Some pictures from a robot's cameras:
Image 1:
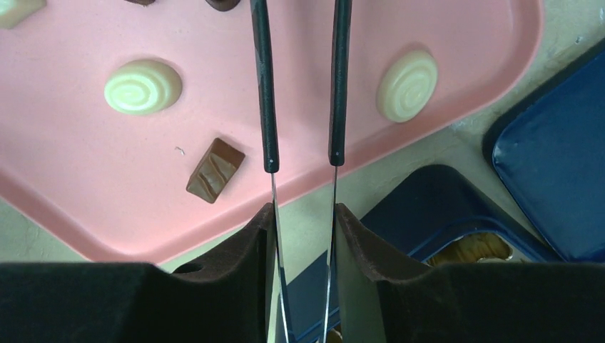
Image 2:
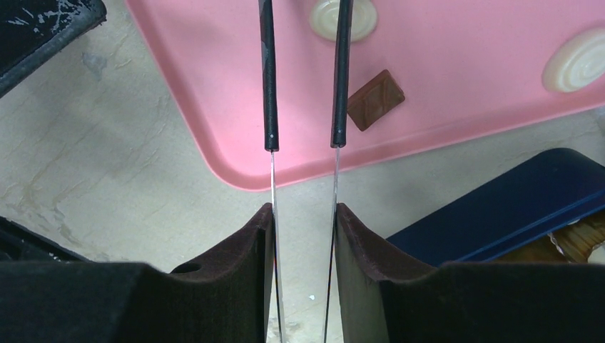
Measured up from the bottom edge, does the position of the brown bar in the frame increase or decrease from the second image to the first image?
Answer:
Decrease
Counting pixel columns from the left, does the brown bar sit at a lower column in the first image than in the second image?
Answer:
Yes
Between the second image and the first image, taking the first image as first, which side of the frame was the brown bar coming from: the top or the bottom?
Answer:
The bottom
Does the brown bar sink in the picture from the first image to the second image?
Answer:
No
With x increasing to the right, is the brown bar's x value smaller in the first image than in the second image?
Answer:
Yes
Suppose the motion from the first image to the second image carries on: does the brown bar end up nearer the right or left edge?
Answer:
Right
